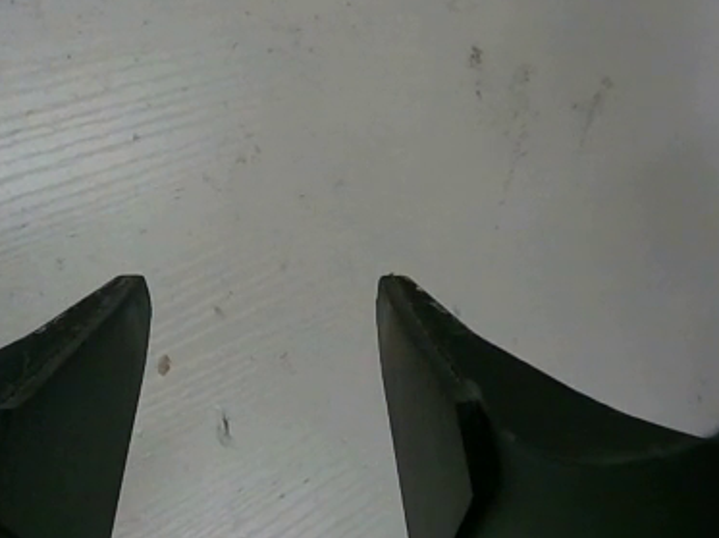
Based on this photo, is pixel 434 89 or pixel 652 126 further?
pixel 652 126

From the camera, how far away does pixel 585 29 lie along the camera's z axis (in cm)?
39.4

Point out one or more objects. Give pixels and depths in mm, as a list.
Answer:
- table (64, 26): 215 mm

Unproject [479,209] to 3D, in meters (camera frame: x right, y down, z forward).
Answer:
(0.049, -0.025, 0.319)

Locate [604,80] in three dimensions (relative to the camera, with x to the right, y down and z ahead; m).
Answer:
(0.127, -0.099, 0.398)

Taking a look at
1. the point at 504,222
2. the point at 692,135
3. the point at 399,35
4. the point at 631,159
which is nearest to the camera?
the point at 399,35

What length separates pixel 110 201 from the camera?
0.711 ft

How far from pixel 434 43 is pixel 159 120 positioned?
5.46 inches

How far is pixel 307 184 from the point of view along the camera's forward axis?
0.264 metres

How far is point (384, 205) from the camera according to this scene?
0.286m

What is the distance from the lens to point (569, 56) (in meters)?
0.381

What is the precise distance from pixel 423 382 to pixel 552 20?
0.317 m

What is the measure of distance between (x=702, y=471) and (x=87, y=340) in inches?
3.42

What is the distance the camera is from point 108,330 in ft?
0.393

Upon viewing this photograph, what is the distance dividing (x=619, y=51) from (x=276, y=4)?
0.223m

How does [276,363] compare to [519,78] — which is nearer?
[276,363]

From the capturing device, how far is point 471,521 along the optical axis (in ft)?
0.267

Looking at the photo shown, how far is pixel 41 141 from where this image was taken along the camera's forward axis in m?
0.205
